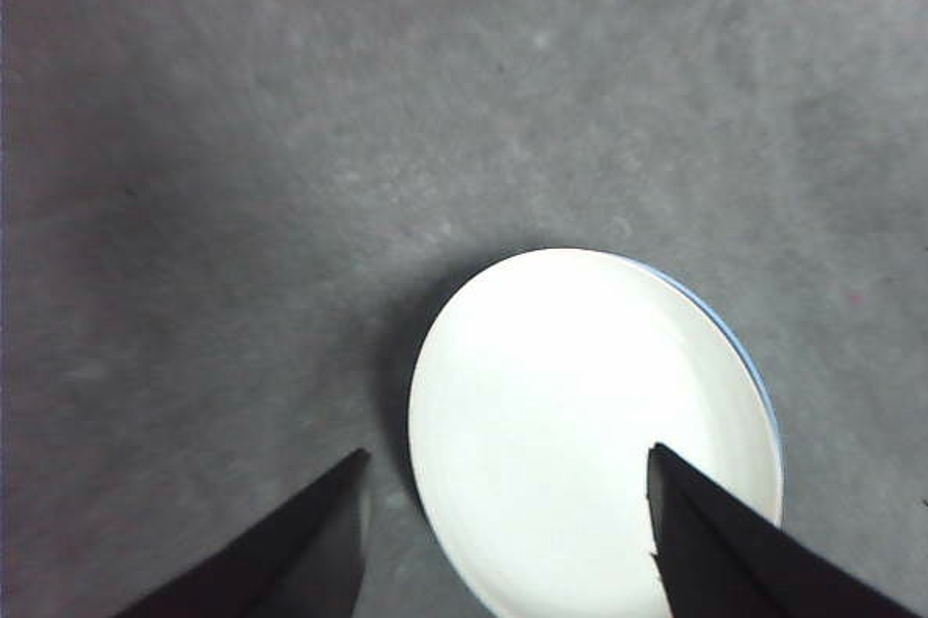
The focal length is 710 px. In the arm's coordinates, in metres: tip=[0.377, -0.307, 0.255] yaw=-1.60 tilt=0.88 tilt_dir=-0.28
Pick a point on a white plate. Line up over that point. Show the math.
White plate: at (568, 359)
Where the gripper would land: (375, 595)
Error right in the picture ≈ 0.094 m
Error up in the picture ≈ 0.119 m
Picture right, in the arm's axes = (cos(yaw), sin(yaw)) = (cos(-1.60), sin(-1.60)) = (-0.029, -1.000)
Picture up, in the arm's axes = (-sin(yaw), cos(yaw)) = (1.000, -0.029)
Move = error right × picture right + error up × picture up = 0.094 × (-0.029, -1.000) + 0.119 × (1.000, -0.029) = (0.116, -0.097) m
Goal = tip + move = (0.377, -0.307) + (0.116, -0.097) = (0.493, -0.404) m
Length of the move = √(0.116² + (-0.097)²) = 0.151 m
Lined up before the move (within 0.02 m)? 0.151 ≥ 0.02, so no
